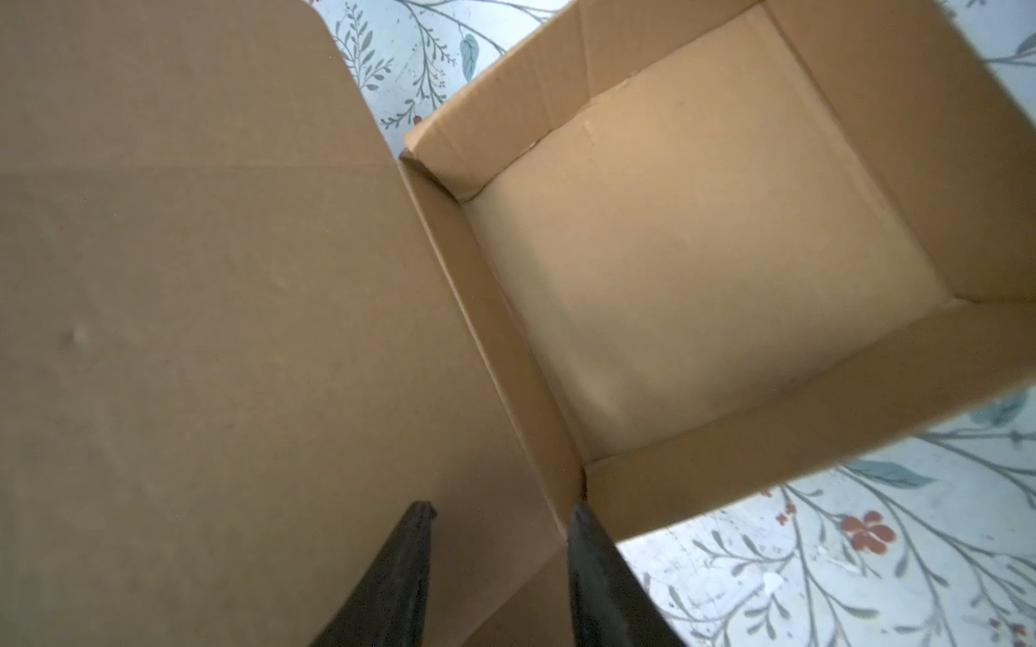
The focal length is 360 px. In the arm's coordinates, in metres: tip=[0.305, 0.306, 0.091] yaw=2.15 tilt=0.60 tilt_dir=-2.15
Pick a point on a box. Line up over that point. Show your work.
Box: at (681, 270)
Where the gripper would land: (540, 442)
Error right in the picture ~ 0.063 m
Error up in the picture ~ 0.072 m
Picture right, in the arm's axes = (cos(yaw), sin(yaw)) = (cos(2.15), sin(2.15)) = (-0.547, 0.837)
Picture up, in the arm's axes = (-sin(yaw), cos(yaw)) = (-0.837, -0.547)
Move = error right * picture right + error up * picture up = 0.063 * (-0.547, 0.837) + 0.072 * (-0.837, -0.547) = (-0.095, 0.013) m
Target = tip + move = (0.305, 0.306) + (-0.095, 0.013) = (0.210, 0.319) m
Distance to move = sqrt((-0.095)**2 + 0.013**2) = 0.096 m
Lined up before the move (within 0.02 m)? 0.096 >= 0.02, so no
